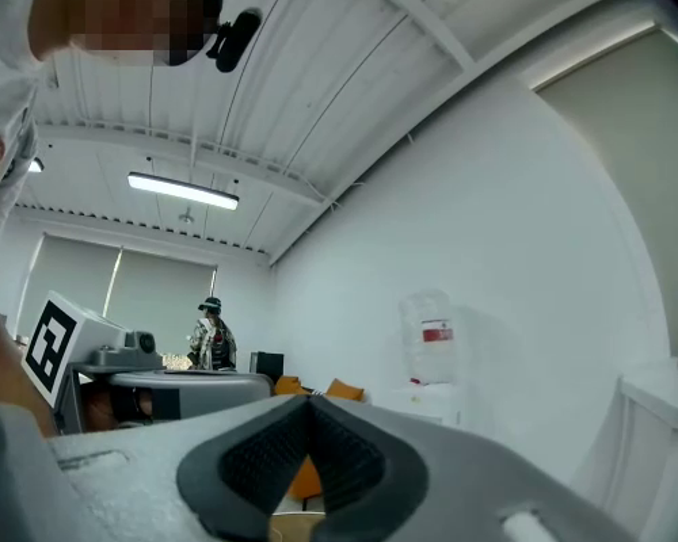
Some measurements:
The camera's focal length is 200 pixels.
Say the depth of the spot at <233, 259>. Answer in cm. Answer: 359.9cm
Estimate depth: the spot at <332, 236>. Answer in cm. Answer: 245.8cm
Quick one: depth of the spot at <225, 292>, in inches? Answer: 130.3in
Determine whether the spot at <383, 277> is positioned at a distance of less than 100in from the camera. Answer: yep
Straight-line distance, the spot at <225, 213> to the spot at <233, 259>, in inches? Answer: 43.9in
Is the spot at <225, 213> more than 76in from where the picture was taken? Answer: yep
